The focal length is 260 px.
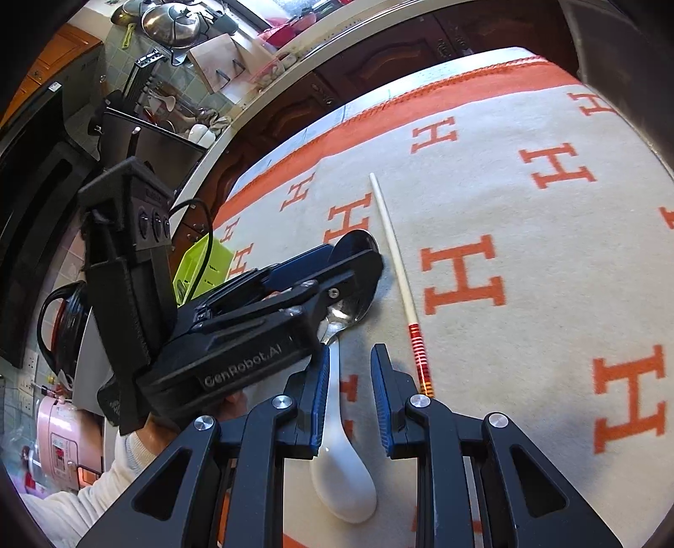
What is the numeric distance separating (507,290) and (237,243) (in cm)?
34.6

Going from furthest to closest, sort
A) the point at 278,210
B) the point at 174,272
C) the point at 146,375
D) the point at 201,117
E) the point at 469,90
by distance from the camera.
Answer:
the point at 201,117
the point at 174,272
the point at 278,210
the point at 469,90
the point at 146,375

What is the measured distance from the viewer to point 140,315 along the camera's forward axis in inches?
3.31

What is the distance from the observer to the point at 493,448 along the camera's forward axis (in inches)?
2.14

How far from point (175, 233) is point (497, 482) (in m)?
0.710

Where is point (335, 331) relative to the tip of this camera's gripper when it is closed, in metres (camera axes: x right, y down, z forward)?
(-0.010, -0.009, 0.040)

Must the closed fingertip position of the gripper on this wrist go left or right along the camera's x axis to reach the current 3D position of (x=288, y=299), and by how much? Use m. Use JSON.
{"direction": "left", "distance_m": 0.026}

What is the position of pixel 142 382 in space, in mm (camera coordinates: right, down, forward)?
(-85, 38, 76)

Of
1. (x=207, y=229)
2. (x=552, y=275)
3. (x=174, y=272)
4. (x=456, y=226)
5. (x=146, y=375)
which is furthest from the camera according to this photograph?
(x=207, y=229)

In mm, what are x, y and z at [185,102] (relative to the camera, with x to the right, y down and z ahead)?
(-680, -777, 697)

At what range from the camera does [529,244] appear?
0.117 m

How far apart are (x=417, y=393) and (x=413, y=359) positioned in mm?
46

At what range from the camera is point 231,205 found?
470mm

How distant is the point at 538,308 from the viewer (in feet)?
0.336

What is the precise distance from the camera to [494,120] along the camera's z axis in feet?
0.539

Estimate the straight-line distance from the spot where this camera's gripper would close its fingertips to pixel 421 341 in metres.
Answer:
0.039

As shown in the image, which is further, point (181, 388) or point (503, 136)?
point (503, 136)

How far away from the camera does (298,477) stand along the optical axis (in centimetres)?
13.8

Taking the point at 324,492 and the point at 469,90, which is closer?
the point at 324,492

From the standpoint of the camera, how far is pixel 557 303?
96 mm

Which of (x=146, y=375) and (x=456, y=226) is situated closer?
(x=146, y=375)

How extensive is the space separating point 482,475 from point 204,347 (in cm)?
10.9

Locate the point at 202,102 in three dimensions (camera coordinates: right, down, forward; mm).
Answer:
(-605, -774, 728)

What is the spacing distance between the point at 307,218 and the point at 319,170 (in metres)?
0.080

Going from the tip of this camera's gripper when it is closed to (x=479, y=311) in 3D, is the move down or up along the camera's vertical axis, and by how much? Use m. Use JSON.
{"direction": "up", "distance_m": 0.025}

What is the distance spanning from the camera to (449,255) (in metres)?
0.146

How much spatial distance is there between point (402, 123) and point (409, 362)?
0.812ft
